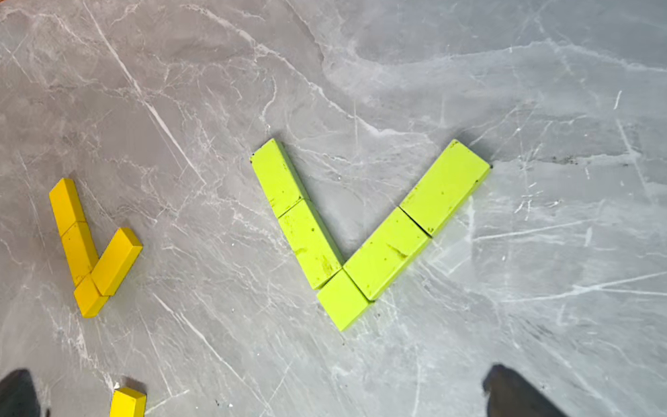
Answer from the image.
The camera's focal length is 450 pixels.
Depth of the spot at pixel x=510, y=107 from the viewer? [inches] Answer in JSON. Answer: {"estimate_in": 13.3}
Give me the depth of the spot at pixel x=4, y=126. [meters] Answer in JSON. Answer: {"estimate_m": 0.595}
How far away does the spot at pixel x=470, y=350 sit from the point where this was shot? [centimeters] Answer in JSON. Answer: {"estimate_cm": 33.4}
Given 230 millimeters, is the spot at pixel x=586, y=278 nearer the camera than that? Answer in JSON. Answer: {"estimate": false}
